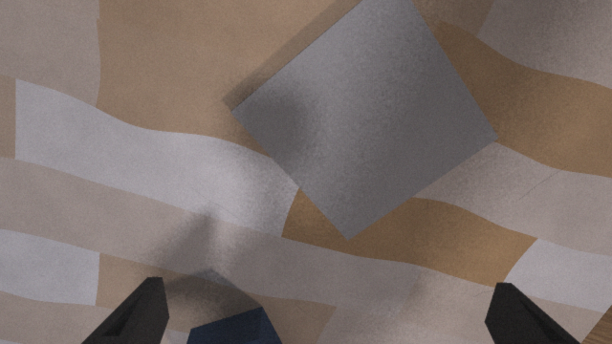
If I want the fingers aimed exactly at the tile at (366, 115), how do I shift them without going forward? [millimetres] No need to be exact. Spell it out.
Right twenty-three millimetres and up twenty-one millimetres.
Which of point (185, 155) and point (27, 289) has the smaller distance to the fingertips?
Point (185, 155).
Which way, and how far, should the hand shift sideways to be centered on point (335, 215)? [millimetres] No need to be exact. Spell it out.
Right ten millimetres.
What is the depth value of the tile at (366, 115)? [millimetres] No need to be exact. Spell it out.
One hundred ninety-two millimetres.
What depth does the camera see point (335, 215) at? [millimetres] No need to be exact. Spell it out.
Two hundred fourteen millimetres.
